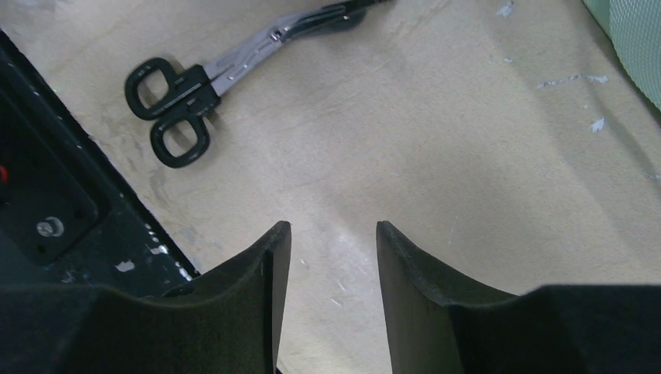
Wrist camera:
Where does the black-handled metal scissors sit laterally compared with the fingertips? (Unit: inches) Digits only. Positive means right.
-2.9
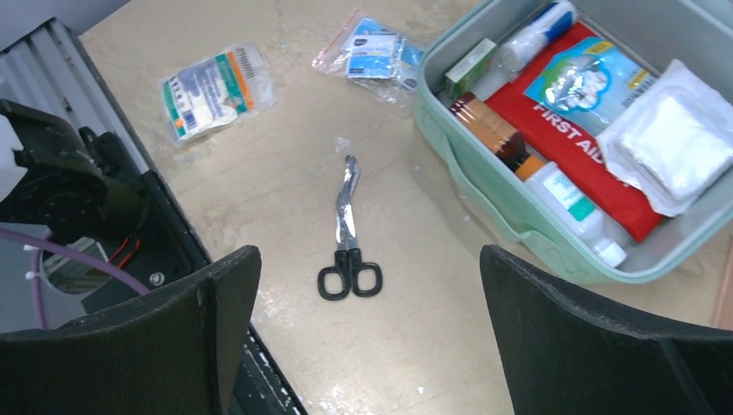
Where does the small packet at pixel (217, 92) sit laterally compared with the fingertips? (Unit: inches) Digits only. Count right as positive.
-6.9
